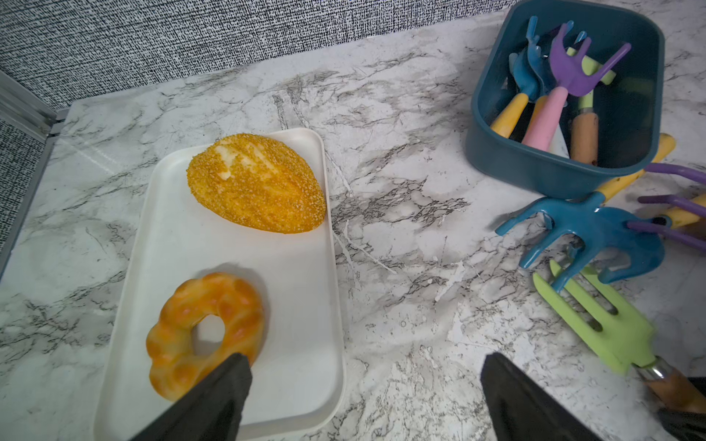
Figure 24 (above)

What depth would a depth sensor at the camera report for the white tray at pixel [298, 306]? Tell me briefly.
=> Roughly 0.241m from the viewpoint.
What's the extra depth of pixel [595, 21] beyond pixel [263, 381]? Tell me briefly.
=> That's about 0.081m.
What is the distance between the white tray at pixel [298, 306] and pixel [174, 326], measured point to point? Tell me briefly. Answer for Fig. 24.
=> The distance is about 0.108m.
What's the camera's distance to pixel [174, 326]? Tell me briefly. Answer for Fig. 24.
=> Pixel [174, 326] sits about 0.220m away.
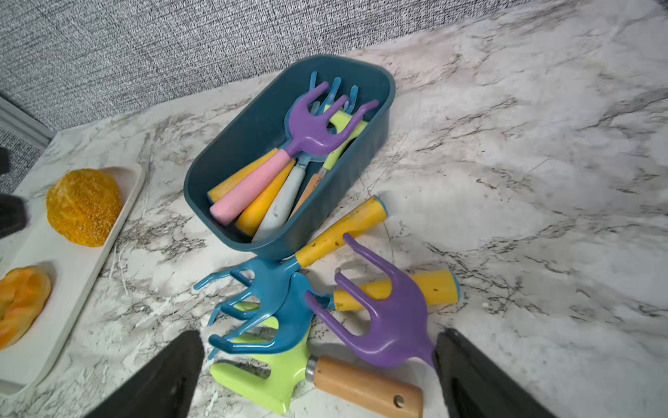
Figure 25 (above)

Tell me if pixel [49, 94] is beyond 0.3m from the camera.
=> yes
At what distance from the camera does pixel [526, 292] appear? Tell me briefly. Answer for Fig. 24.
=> The camera is 0.235m from pixel [526, 292].
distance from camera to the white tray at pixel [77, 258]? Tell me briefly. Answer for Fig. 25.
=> 0.356m from the camera.
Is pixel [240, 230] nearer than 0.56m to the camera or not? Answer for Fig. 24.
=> yes
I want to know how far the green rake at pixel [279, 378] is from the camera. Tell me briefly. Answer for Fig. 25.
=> Estimated at 0.212m.
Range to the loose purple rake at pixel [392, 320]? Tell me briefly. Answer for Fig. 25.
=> Somewhere near 0.202m.
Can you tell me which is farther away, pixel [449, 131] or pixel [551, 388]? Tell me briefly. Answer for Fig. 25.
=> That's pixel [449, 131].
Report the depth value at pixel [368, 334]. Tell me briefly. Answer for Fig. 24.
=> It's 0.230m away.
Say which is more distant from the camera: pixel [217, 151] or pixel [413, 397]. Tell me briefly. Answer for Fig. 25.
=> My answer is pixel [217, 151].
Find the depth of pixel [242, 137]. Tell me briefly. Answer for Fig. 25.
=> Somewhere near 0.319m.
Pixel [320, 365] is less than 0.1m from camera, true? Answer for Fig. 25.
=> no
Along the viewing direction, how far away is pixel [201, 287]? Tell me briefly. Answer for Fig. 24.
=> 0.230m from the camera.
